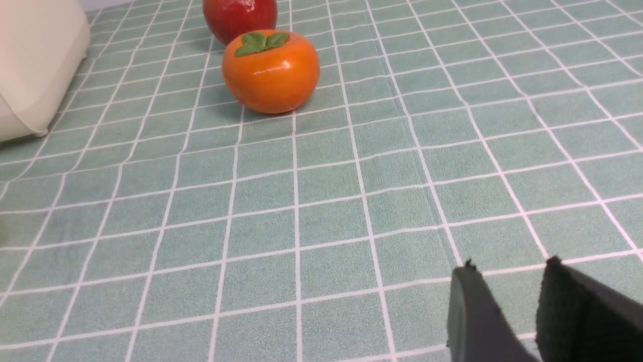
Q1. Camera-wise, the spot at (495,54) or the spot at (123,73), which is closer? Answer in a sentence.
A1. For the spot at (495,54) versus the spot at (123,73), closer to the camera is the spot at (495,54).

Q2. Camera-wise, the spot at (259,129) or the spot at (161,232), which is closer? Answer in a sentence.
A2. For the spot at (259,129) versus the spot at (161,232), closer to the camera is the spot at (161,232).

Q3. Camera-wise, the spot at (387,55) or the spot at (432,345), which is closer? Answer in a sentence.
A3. For the spot at (387,55) versus the spot at (432,345), closer to the camera is the spot at (432,345).

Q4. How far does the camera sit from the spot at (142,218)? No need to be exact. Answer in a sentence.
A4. The distance between the lens and the spot at (142,218) is 34 cm.

